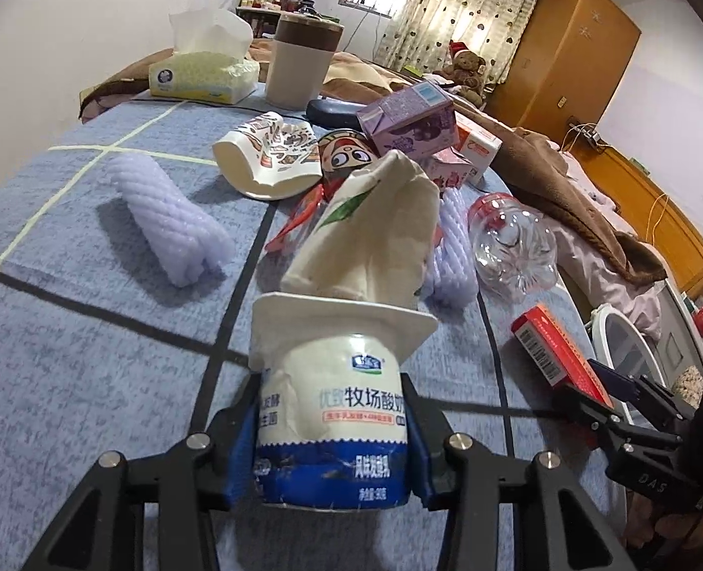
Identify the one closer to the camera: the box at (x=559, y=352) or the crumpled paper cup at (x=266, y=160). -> The box.
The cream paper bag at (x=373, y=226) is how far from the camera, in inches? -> 5.0 inches.
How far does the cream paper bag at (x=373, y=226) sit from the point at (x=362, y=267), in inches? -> 0.7 inches.
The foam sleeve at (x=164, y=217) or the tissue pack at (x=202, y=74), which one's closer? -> The foam sleeve.
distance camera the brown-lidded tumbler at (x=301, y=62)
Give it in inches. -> 12.4 inches.
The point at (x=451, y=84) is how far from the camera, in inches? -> 78.1 inches.
